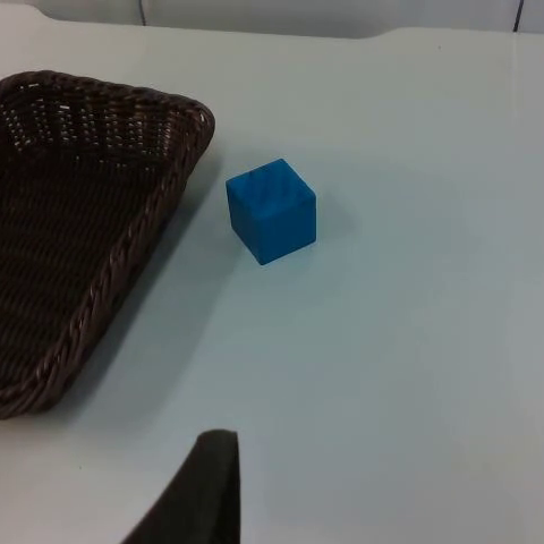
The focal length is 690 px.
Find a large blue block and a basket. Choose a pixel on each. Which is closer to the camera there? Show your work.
Large blue block: pixel (271, 201), depth ≈ 48.3 cm
Basket: pixel (44, 197), depth ≈ 55.2 cm
Comparison: 48.3 < 55.2
Closer to the camera: large blue block
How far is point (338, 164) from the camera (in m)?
0.58
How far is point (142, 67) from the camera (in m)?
0.69
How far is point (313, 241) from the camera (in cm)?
52.3
